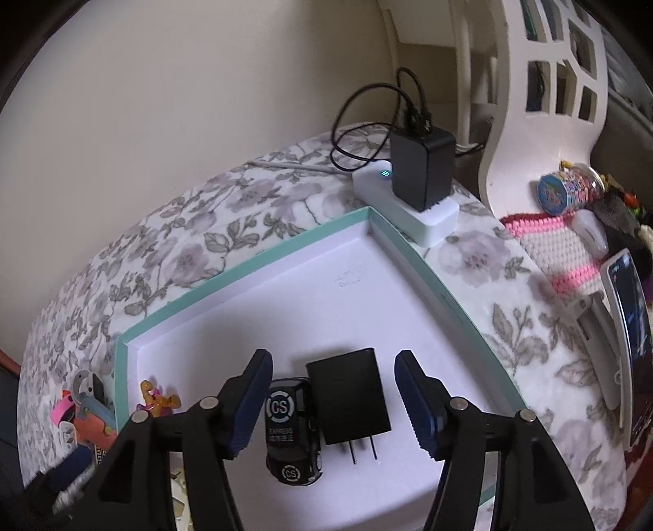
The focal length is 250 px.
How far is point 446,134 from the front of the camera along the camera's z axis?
5.90 inches

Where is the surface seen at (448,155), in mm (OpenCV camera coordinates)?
(90, -101, 158)

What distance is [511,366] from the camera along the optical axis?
0.139m

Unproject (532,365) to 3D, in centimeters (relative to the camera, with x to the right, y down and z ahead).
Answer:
(14.8, 5.7, 13.4)

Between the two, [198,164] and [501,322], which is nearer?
[501,322]

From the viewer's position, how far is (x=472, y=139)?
0.933ft

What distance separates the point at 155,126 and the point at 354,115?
374 millimetres

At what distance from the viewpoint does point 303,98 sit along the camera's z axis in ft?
1.161

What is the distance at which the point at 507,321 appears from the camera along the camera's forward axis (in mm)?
158

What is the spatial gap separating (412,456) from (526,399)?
0.295 ft

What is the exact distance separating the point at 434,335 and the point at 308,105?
1.414ft

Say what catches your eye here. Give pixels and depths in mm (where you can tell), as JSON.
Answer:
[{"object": "black charger", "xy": [420, 172], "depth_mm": 166}, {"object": "black plug adapter", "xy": [351, 396], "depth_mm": 128}, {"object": "black toy car", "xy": [292, 433], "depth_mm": 122}, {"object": "phone", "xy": [629, 327]}, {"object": "white chair", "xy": [543, 102]}]

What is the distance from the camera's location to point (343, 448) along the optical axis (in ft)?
0.448

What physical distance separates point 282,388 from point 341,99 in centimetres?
47.7

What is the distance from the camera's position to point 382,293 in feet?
0.637

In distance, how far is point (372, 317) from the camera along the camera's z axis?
184mm

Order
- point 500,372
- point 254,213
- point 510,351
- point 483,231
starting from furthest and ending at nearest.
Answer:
1. point 254,213
2. point 483,231
3. point 510,351
4. point 500,372

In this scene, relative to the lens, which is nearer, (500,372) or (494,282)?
(500,372)
